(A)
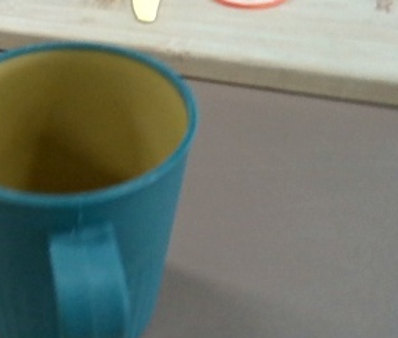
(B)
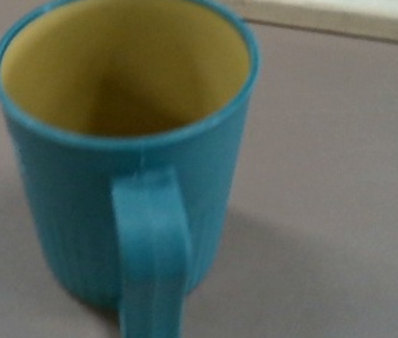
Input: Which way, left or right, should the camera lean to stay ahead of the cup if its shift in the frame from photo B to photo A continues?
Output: left
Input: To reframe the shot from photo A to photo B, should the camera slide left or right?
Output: left
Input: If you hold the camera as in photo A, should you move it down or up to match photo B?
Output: down
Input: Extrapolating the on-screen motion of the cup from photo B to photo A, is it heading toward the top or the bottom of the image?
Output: the bottom
